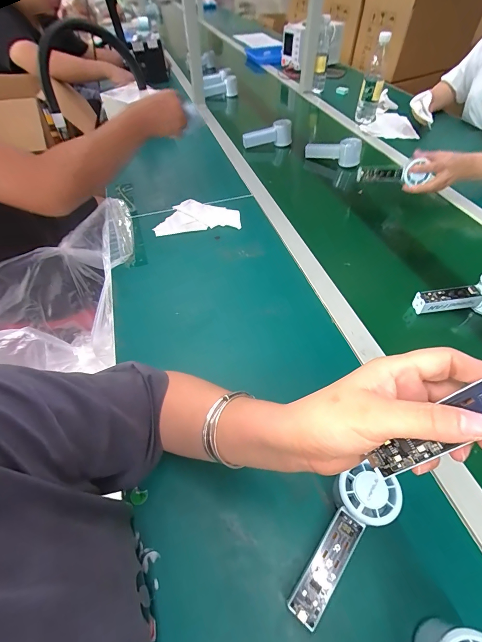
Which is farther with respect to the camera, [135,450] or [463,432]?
[135,450]

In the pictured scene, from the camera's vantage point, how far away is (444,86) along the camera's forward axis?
1083 millimetres

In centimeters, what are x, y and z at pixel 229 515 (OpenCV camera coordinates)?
(-1.3, 21.5, 34.3)

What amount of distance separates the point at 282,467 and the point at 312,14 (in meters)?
1.492

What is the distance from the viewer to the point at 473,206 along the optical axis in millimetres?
778

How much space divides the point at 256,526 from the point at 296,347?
26.6 centimetres

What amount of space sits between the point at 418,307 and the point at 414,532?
339 mm

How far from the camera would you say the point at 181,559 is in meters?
0.321

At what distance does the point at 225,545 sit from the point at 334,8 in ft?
9.624

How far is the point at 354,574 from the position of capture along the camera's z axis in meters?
0.297

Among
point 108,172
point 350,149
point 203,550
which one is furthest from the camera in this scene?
point 350,149

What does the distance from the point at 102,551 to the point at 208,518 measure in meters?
0.144

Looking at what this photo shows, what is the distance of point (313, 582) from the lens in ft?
0.915

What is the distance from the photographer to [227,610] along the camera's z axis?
0.296 m

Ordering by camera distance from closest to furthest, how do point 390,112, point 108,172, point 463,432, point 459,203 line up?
point 463,432, point 108,172, point 459,203, point 390,112

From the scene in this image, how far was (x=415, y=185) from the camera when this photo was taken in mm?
703

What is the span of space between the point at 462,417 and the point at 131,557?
0.852ft

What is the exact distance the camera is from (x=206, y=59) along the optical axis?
1538 mm

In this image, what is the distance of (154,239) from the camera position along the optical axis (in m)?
0.673

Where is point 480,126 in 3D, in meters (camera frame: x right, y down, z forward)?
(0.752, -0.612, 0.977)

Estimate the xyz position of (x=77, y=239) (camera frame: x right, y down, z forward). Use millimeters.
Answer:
(-418, -211, 798)

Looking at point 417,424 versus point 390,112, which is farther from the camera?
point 390,112

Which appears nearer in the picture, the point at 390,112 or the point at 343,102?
the point at 390,112
